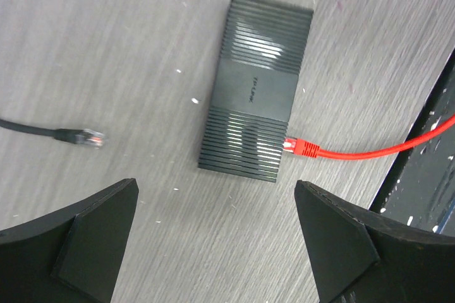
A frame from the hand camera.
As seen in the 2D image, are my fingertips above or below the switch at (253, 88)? In the 2D image, the fingertips are below the switch at (253, 88).
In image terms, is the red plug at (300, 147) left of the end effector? no
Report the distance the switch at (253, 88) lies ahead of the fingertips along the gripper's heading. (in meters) Close to 0.095 meters.
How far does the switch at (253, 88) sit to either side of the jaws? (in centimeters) From here, 2.9 centimeters to the right.
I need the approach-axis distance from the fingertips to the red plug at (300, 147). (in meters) 0.069 meters along the approach axis.
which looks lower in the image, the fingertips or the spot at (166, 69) In the image, the fingertips appear lower than the spot at (166, 69).
